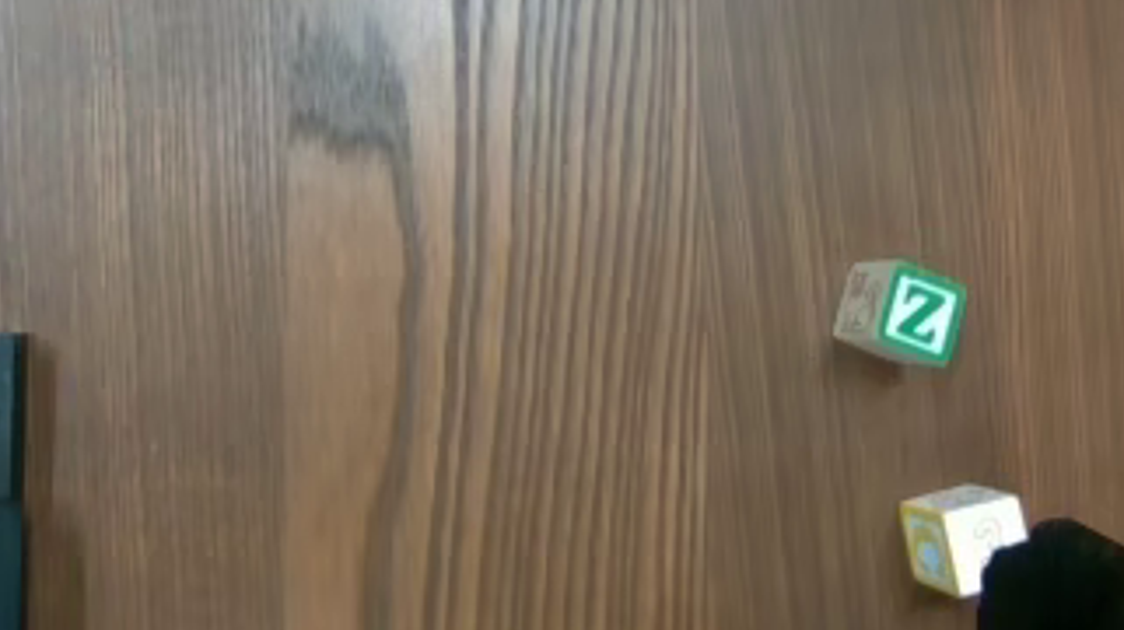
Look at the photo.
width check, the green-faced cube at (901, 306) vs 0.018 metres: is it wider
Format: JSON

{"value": true}

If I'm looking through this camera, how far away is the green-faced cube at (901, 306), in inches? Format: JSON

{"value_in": 15.7}

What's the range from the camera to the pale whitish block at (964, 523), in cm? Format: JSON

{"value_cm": 39.8}

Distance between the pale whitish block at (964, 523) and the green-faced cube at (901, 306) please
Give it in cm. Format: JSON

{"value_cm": 8.0}

